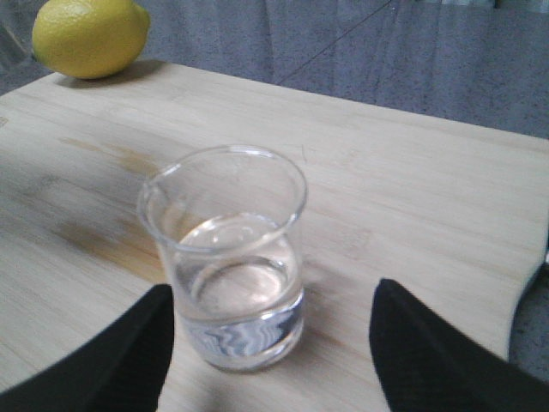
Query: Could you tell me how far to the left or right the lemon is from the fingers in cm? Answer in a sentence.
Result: Taken left-right from the claw, the lemon is located 13.7 centimetres left.
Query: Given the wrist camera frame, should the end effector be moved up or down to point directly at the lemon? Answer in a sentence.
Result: For the jaws to point directly at the lemon, the camera frame direction is up.
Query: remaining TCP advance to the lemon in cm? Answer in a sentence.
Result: The gripper's remaining advance to be level with the lemon is 23.0 centimetres.
